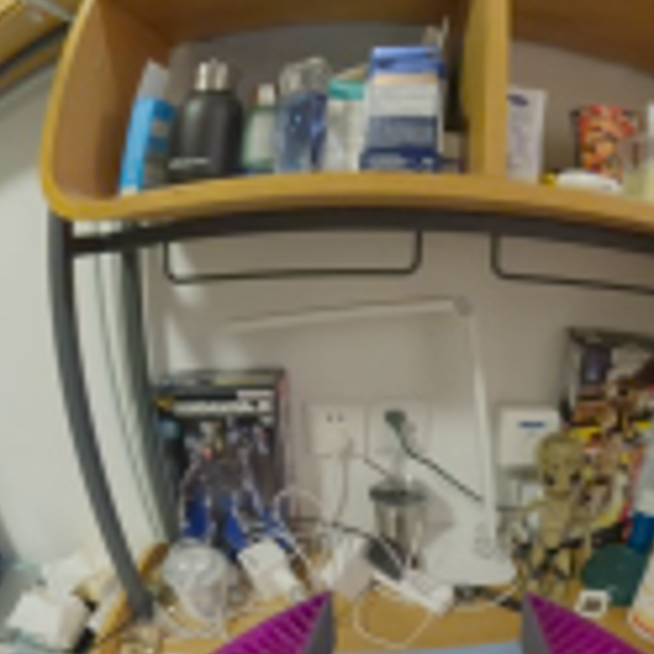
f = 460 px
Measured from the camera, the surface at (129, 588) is 53.4 cm away.
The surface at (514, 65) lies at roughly 54.4 cm from the camera.
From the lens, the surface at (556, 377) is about 64.6 cm away.
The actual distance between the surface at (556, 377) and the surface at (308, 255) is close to 41.5 cm.
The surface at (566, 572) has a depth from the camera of 51.9 cm.
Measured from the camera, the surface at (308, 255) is 64.8 cm away.
